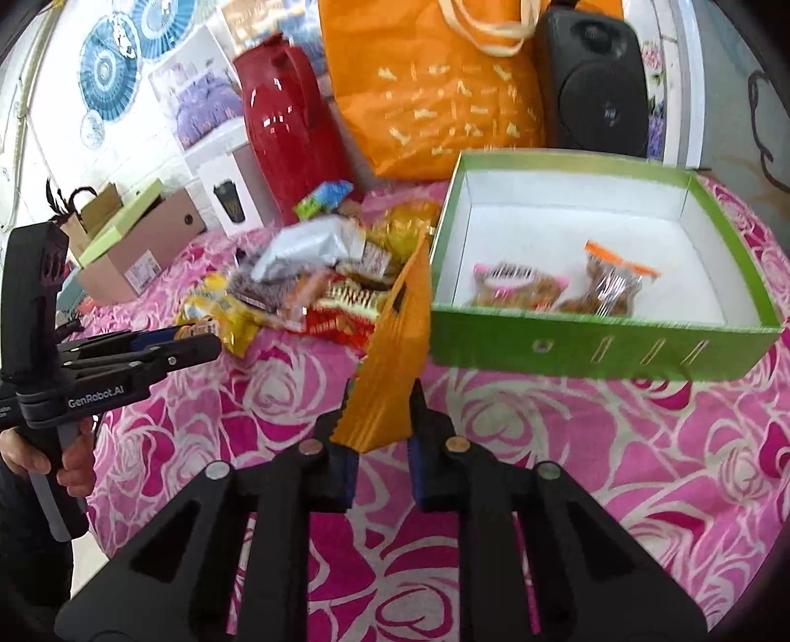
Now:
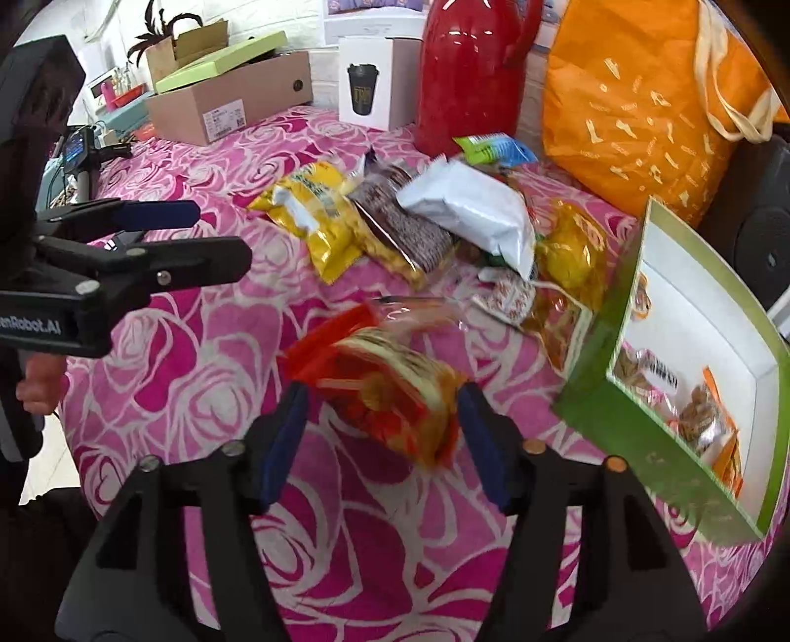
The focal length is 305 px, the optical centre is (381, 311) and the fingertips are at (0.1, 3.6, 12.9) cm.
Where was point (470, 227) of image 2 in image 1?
[303, 261]
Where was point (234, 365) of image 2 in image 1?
[198, 438]
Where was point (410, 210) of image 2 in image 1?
[267, 279]
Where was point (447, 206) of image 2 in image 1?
[282, 260]
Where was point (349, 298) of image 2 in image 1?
[257, 360]
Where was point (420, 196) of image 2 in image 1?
[264, 265]
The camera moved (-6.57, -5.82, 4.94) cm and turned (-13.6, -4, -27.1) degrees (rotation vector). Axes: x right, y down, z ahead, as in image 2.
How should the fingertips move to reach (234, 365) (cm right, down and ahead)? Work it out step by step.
Match in image 1: (198, 438)
Lens distortion: noticeable, but triangulation still works here
Corrected for the turn = (198, 438) rotated by (13.6, 4, 27.1) degrees = (212, 275)
Shift in y = 275 - 365 = -90 px
Pixels from centre = 275 - 311 = -36 px
Depth = (focal length * move down - pixels from centre * move ahead) / shift = (305 * (-5.82) - (-36) * 4.94) / (-90) = (-1775.1 - (-177.84)) / (-90) = -1597.26 / (-90) = 17.7 cm
Right of the camera ~ -9.4 cm
Down from the camera ~ 3.5 cm
Offset = (right, down, depth) - fingertips = (-9.4, 3.5, 17.7) - (0.1, 3.6, 12.9) = (-9.5, -0.1, 4.8) cm
Between the fingers? no
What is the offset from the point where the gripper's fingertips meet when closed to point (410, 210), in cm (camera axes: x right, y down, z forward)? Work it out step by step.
Match in image 1: (267, 279)
Lens distortion: too large to triangulate
Estimated depth ~ 18.6 cm
Right of the camera ~ 1.8 cm
Down from the camera ~ -6.4 cm
Offset = (right, down, depth) - fingertips = (1.8, -6.4, 18.6) - (0.1, 3.6, 12.9) = (1.7, -10.0, 5.7) cm
Between the fingers? no
